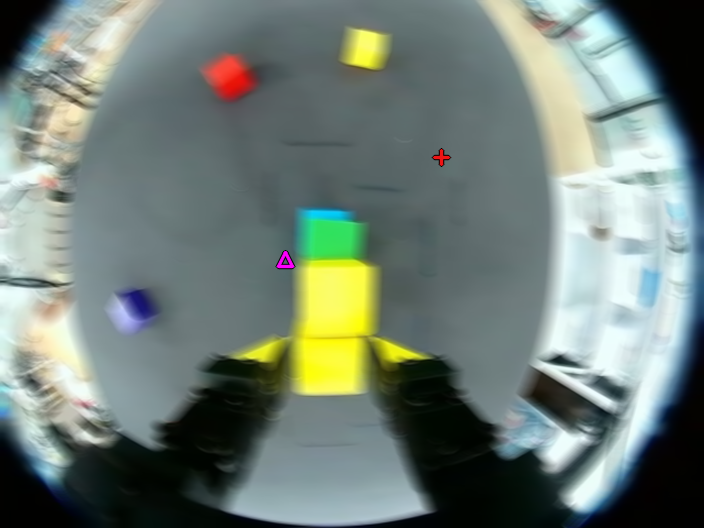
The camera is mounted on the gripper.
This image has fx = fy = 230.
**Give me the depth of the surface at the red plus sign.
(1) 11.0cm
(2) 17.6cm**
(2) 17.6cm

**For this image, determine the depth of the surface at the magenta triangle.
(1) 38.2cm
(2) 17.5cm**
(2) 17.5cm

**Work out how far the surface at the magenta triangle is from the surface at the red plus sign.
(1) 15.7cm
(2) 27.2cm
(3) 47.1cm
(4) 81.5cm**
(1) 15.7cm

